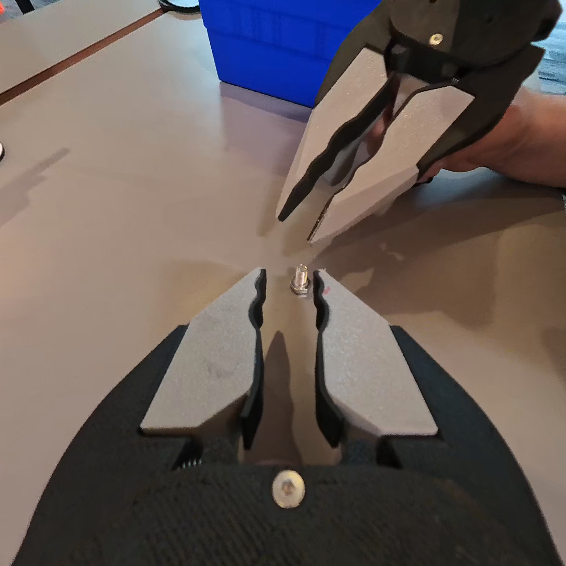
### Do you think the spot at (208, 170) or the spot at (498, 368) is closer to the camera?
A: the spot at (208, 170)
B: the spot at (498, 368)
B

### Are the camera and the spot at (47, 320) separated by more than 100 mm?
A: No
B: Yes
B

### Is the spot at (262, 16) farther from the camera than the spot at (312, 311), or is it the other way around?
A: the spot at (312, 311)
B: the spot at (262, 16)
B

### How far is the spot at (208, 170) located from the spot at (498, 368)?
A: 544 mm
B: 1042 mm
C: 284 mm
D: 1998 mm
C

